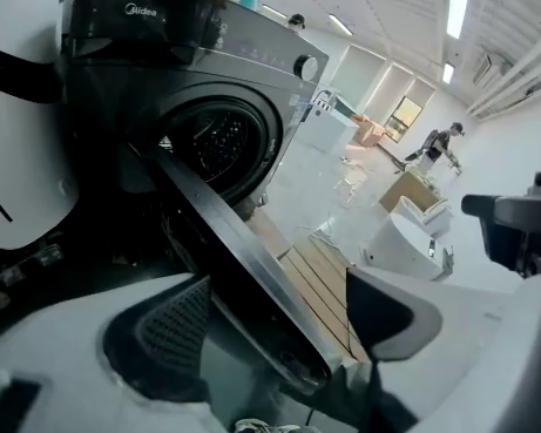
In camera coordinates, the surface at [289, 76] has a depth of 13.9 in.
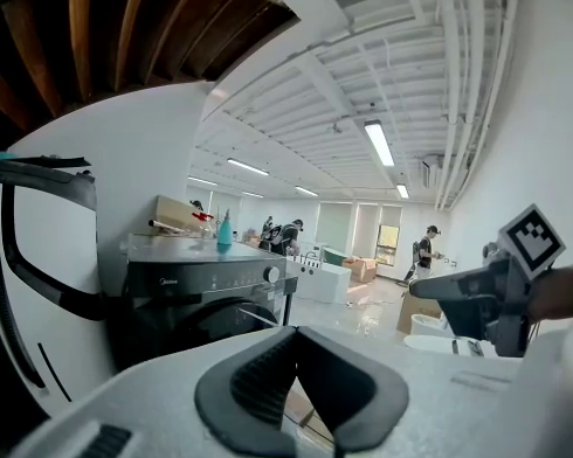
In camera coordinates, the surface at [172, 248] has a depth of 23.5 in.
